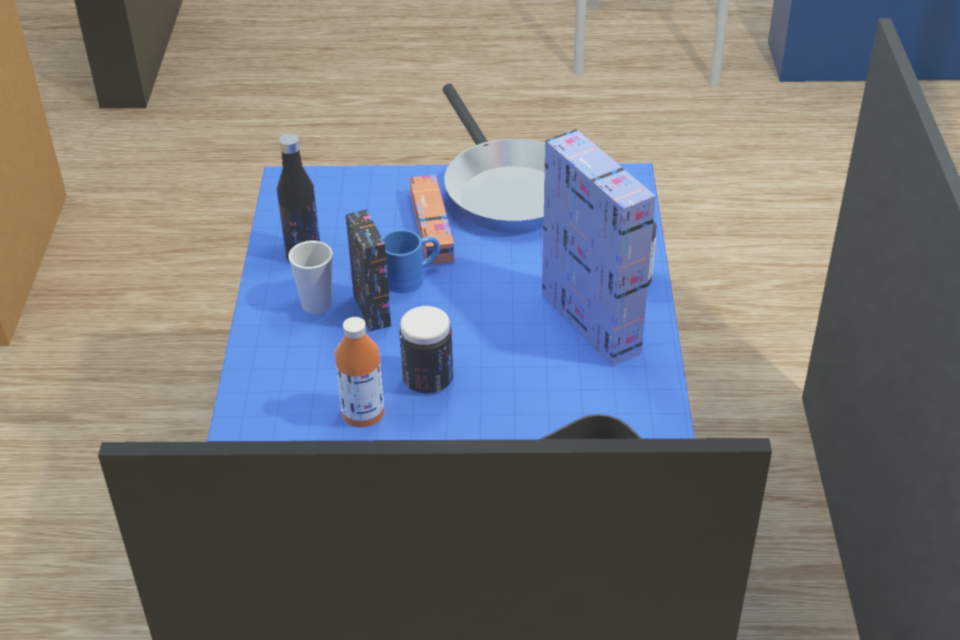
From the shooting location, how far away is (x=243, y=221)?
336.3cm

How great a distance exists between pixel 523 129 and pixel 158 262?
1.035m

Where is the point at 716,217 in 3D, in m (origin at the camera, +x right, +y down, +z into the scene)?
(0.580, -0.251, 3.349)

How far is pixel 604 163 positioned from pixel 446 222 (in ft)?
1.336

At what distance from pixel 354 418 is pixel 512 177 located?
2.138 feet

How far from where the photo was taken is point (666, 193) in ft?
11.238

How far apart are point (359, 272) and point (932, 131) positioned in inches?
34.89

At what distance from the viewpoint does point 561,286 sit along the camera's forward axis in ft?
6.973

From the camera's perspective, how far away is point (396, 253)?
2.231 meters

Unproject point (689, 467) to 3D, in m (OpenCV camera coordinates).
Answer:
(0.226, 0.159, 1.477)

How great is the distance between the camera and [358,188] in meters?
2.423

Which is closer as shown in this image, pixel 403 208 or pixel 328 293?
pixel 328 293

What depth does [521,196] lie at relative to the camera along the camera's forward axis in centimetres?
239.2

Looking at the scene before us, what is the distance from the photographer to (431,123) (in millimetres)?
3674

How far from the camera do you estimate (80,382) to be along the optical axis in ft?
9.670

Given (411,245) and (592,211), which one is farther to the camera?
(411,245)

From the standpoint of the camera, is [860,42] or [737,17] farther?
[737,17]
